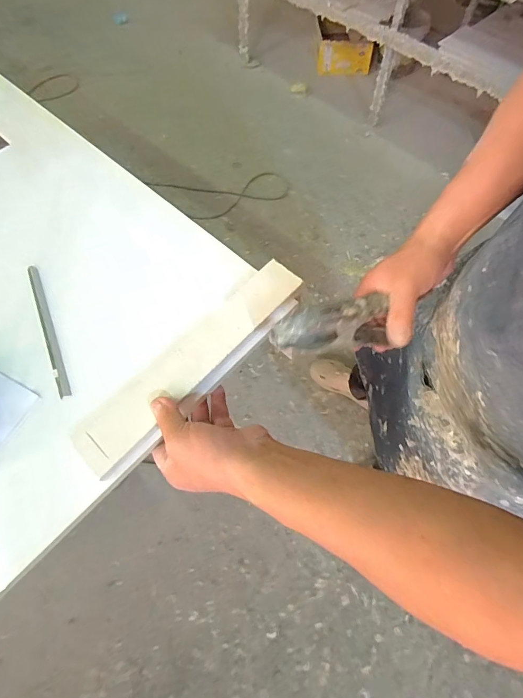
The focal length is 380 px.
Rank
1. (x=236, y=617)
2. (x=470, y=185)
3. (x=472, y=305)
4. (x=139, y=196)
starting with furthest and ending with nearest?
(x=236, y=617) → (x=139, y=196) → (x=470, y=185) → (x=472, y=305)

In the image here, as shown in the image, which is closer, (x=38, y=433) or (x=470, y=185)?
(x=470, y=185)

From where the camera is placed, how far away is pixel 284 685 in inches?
39.97

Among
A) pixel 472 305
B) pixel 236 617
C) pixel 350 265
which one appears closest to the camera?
pixel 472 305

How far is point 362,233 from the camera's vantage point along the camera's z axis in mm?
1640

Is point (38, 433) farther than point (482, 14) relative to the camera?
No

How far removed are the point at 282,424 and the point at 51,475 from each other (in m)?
0.953

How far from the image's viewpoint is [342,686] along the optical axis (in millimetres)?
1011

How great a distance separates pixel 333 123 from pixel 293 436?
1736mm

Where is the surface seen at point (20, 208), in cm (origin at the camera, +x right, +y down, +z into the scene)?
(-34.3, -20.3, 53.7)

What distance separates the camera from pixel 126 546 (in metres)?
1.164

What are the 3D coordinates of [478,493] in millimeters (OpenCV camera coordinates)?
(274, 178, 475)

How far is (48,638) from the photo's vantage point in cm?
107.7

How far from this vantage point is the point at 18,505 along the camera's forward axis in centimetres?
37.6

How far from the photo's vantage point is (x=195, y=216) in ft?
5.728

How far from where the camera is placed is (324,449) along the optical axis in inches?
48.59

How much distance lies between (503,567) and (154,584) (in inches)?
44.46

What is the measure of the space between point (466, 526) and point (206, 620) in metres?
1.062

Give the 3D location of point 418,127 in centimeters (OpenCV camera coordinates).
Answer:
(86.4, -122.3, 195.9)

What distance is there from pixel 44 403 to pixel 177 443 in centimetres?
17.9

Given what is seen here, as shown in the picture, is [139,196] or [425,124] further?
[425,124]

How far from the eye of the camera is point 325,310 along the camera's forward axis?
0.366 meters

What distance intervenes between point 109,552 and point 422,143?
223.7 cm
